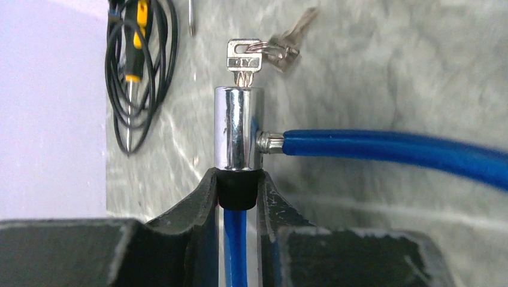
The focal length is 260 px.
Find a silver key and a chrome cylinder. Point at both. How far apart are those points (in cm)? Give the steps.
Silver key: at (244, 63), depth ≈ 12.6 cm
Chrome cylinder: at (238, 101), depth ≈ 11.8 cm
Gap in the image plane ≈ 2.0 cm
Depth gap = 12.6 - 11.8 = 0.8 cm
Total distance = sqrt(gap in the image plane^2 + depth gap^2) = sqrt(2.0^2 + 0.8^2) = 2.2 cm
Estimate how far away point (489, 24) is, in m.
0.089
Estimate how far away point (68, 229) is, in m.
0.034
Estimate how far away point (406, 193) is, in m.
0.103
